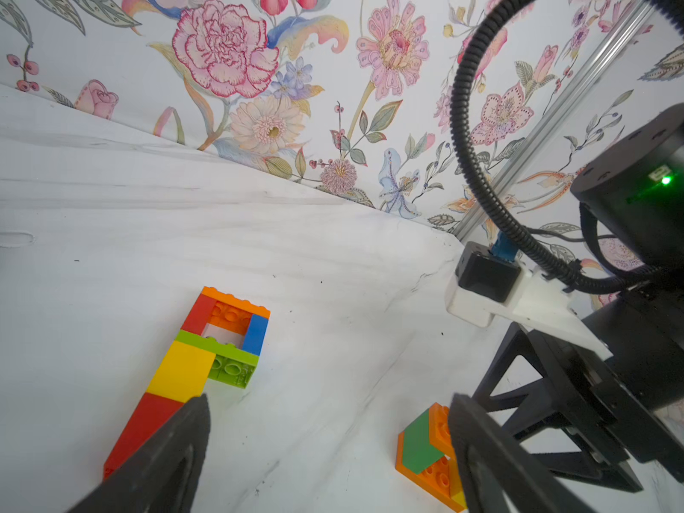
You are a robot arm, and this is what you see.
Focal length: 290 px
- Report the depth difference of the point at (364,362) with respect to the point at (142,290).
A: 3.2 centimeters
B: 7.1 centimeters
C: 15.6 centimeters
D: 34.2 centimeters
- B: 7.1 centimeters
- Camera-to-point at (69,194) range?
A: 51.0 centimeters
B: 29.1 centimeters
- B: 29.1 centimeters
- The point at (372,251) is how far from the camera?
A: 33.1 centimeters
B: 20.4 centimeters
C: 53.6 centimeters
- C: 53.6 centimeters
